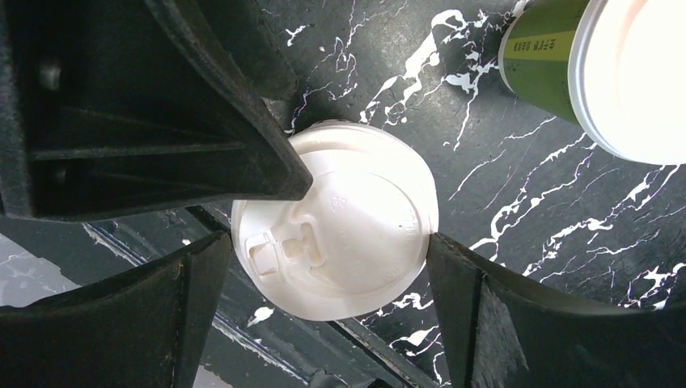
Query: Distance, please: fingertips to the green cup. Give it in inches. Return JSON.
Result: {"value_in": 5.2}
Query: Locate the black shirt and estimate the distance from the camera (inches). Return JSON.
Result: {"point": null, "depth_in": null}
